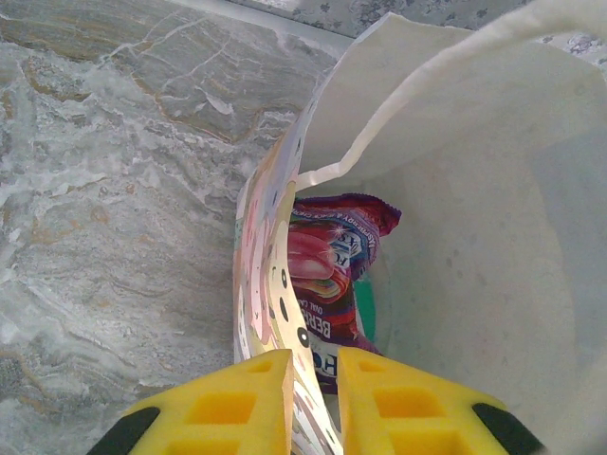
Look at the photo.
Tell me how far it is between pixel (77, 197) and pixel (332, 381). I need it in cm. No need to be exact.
26 cm.
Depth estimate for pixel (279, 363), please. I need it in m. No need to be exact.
0.08 m.
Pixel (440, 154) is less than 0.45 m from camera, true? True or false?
True.
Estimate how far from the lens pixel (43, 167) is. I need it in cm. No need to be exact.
31 cm.
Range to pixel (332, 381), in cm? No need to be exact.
21 cm.
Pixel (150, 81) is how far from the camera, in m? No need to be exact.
0.35 m.
